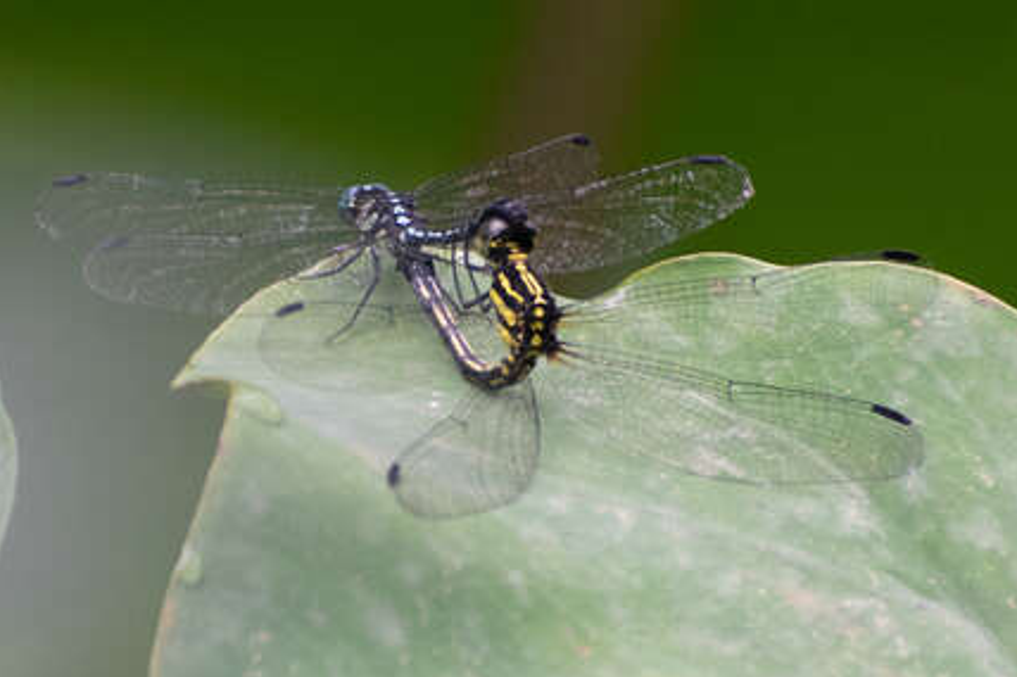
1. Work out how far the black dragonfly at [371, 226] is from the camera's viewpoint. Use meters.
0.138 m
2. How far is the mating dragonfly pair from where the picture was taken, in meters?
0.130 m
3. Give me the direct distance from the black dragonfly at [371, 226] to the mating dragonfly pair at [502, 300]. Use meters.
0.015 m
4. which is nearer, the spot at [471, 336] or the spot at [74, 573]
the spot at [471, 336]
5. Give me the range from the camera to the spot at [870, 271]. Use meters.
0.122 m
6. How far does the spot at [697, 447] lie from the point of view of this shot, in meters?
0.117 m
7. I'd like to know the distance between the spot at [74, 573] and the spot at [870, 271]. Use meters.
0.080 m
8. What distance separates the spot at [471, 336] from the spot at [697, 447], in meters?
0.020 m
